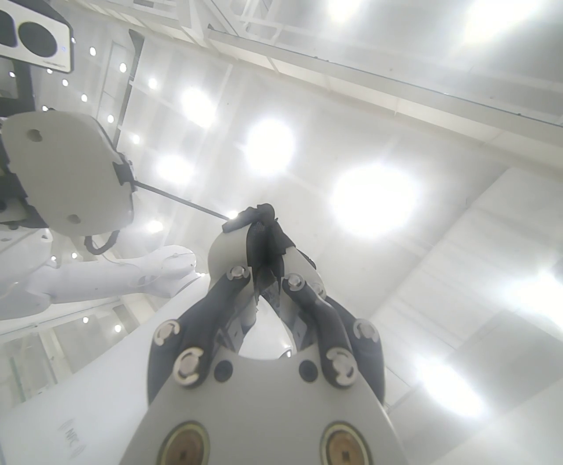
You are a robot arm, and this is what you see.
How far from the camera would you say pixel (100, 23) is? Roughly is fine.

4.5 m

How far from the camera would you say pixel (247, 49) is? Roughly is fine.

4.2 m

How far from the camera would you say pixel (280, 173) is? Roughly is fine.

4.7 m

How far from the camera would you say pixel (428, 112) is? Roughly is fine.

3.6 m

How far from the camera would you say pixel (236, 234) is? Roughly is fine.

0.1 m

